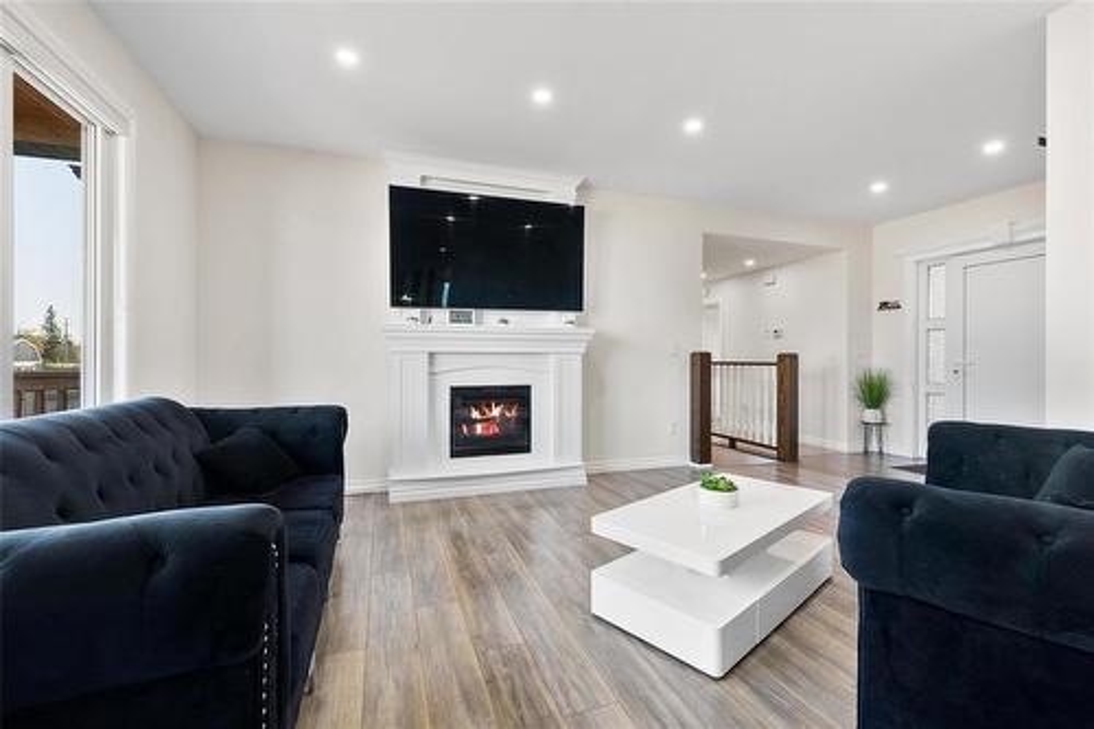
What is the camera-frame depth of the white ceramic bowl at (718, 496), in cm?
214.3
